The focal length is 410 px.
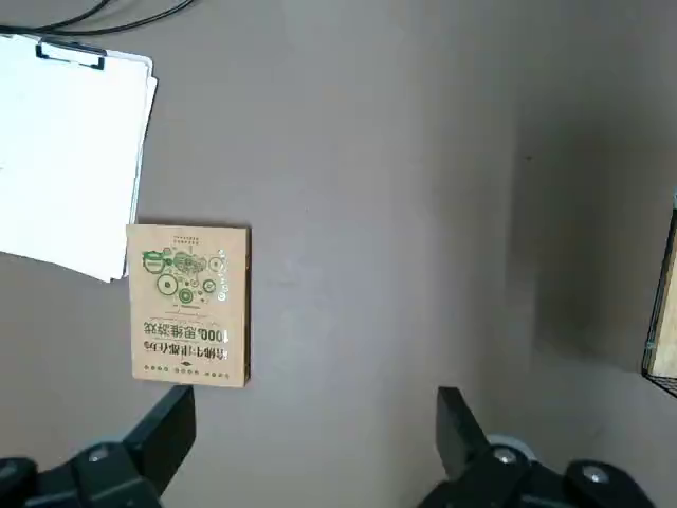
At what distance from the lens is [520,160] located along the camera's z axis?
0.528m

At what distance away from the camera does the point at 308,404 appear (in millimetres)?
605

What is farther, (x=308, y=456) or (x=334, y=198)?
(x=308, y=456)

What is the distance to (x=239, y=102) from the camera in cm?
54.7

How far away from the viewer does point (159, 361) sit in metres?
0.594

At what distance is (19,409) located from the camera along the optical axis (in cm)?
64.9

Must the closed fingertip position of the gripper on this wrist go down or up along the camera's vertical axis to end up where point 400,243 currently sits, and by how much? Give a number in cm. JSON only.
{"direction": "up", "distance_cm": 7.2}

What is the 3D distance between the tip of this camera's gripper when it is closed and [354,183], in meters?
0.424

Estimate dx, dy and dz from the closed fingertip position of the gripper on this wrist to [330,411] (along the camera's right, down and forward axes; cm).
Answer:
(-0.6, 17.2, 44.7)

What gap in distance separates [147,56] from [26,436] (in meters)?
0.619

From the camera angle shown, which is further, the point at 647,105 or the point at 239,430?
the point at 239,430

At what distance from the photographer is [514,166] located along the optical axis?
530 mm

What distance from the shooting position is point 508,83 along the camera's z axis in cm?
51.5

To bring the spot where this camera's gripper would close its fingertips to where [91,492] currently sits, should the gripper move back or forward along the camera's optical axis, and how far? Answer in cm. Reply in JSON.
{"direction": "back", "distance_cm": 7.6}

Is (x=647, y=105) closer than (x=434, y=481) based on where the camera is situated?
Yes

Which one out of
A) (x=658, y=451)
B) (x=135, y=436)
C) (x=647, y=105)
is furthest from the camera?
(x=658, y=451)

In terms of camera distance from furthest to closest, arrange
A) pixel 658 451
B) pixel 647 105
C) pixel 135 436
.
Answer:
pixel 658 451
pixel 647 105
pixel 135 436

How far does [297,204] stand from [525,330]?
1.169 feet

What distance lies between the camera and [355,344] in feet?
1.918

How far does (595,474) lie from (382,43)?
540mm

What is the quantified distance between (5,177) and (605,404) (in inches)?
35.96

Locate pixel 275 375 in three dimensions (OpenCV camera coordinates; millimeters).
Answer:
(-95, 169, 602)

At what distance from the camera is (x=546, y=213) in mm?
535

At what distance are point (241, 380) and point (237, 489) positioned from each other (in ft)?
0.638

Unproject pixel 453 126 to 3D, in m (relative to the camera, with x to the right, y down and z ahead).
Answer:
(0.146, -0.173, 0.529)

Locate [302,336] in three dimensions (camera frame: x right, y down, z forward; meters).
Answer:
(-0.055, 0.109, 0.589)

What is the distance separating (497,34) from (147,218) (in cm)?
52.6
